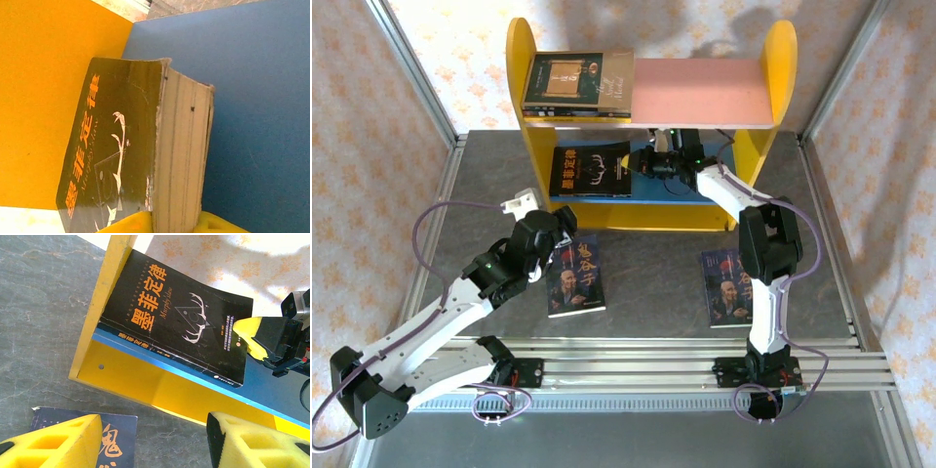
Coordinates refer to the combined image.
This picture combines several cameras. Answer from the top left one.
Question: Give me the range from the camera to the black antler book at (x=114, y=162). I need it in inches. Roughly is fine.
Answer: ~5 inches

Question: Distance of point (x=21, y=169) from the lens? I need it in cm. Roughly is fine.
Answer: ~25 centimetres

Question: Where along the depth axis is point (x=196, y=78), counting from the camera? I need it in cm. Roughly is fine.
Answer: ~15 centimetres

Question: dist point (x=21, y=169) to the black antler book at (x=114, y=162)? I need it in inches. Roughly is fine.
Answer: ~6 inches

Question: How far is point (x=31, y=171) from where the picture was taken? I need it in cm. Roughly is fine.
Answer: ~25 centimetres

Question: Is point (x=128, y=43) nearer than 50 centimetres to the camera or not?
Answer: yes

